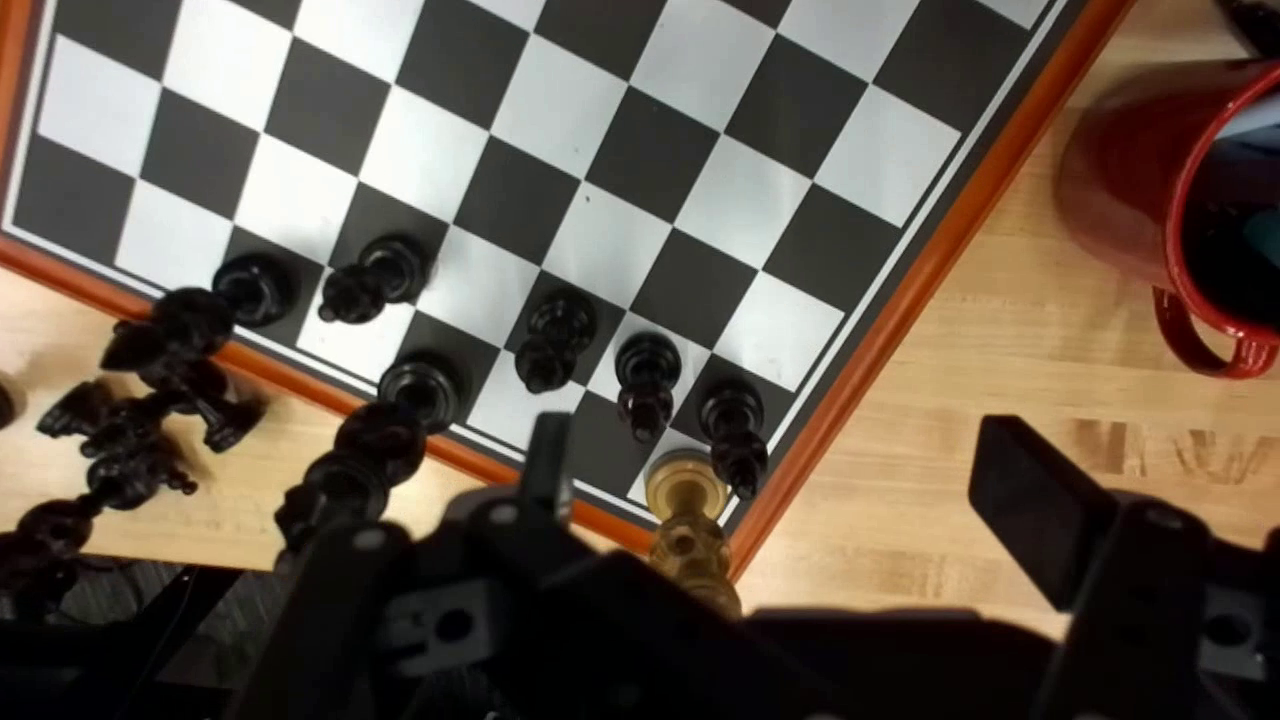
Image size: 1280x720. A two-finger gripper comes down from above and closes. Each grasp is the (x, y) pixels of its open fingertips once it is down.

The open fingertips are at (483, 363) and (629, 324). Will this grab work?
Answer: Yes

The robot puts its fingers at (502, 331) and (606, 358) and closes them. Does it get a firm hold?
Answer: Yes

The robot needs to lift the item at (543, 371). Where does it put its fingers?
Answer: [[502, 320], [605, 367]]

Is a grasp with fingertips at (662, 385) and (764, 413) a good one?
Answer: No

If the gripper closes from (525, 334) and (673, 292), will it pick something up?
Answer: No

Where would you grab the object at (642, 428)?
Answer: [[603, 364], [687, 420]]

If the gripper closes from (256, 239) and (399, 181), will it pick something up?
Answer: No

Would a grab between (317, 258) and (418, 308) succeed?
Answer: Yes

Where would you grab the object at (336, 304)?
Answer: [[302, 317], [439, 260]]

